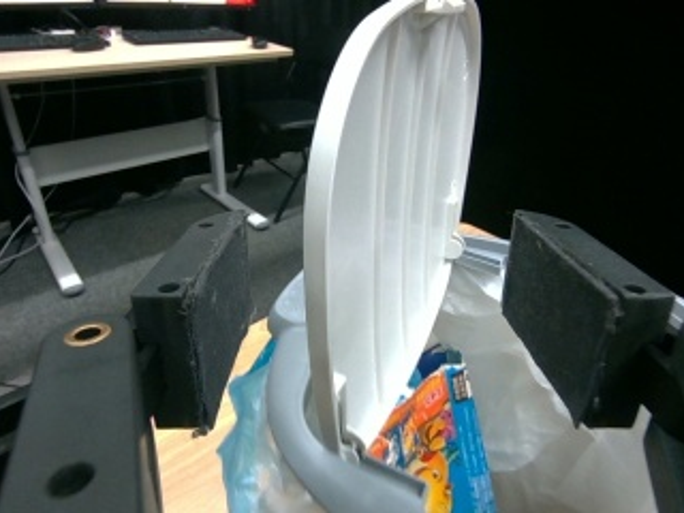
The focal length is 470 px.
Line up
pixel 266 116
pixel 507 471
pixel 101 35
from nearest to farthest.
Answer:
pixel 507 471 → pixel 101 35 → pixel 266 116

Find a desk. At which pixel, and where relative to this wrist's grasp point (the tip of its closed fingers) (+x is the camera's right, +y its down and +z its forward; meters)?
(112,54), offset (-0.709, -0.616, 1.297)

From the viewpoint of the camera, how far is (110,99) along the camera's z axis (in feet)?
5.96

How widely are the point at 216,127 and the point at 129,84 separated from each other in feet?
1.22

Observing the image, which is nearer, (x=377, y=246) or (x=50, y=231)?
(x=377, y=246)

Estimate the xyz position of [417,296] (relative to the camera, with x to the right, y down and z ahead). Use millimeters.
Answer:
(37, 19, 224)

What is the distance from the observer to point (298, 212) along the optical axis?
2.13 m

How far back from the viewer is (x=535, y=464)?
269 mm

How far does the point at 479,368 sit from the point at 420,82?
182 mm

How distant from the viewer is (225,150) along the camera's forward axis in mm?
2315

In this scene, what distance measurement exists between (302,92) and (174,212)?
84.3cm

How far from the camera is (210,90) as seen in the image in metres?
1.94

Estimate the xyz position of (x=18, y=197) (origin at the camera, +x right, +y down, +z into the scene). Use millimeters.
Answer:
(-1271, -231, 1821)

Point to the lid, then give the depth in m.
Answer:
[385, 214], 0.162 m

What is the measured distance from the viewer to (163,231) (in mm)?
1953

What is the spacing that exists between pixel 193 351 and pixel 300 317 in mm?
117

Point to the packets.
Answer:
(434, 422)

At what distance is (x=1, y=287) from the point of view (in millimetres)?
1580

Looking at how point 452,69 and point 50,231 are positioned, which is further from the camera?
point 50,231

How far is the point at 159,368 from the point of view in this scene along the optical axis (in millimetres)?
77
